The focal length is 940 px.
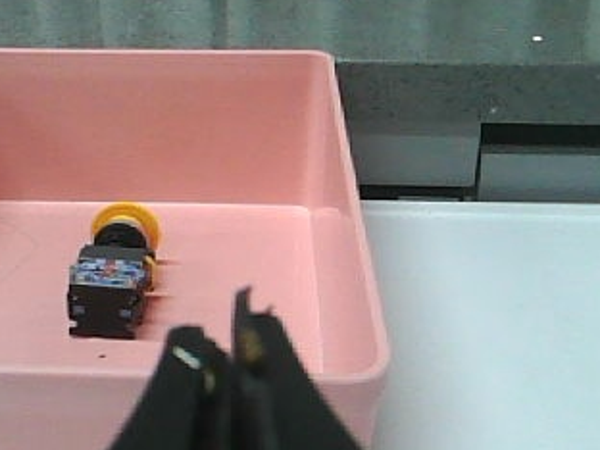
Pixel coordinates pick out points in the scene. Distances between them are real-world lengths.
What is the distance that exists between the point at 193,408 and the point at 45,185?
0.512 m

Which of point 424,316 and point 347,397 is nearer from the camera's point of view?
point 347,397

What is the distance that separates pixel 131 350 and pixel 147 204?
15.4 cm

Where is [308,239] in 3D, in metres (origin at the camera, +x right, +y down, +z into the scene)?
(0.005, 0.008, 0.557)

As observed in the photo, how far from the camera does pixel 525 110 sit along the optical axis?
0.588 m

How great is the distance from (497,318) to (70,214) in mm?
257

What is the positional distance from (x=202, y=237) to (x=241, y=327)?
446mm

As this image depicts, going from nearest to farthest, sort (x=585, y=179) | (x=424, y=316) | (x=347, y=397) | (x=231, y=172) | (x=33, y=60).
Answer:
(x=347, y=397) < (x=424, y=316) < (x=33, y=60) < (x=231, y=172) < (x=585, y=179)

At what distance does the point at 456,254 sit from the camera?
0.553 meters

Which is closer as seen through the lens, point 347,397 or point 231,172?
point 347,397

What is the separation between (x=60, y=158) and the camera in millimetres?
572

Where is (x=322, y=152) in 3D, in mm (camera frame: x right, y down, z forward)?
(13, -41, 537)

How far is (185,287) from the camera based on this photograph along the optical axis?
0.504 metres

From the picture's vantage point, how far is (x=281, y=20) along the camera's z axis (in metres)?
0.650

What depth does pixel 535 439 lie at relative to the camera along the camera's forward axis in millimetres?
418

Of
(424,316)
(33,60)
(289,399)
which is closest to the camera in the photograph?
(289,399)

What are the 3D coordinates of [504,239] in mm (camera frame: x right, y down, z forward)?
(118, 7, 570)

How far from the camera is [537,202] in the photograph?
0.629 m

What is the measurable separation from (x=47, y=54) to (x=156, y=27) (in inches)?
4.13

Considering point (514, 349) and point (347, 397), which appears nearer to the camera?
point (347, 397)

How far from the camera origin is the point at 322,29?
2.075 ft

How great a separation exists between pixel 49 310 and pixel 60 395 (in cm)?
20.5

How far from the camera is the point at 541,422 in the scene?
1.406ft
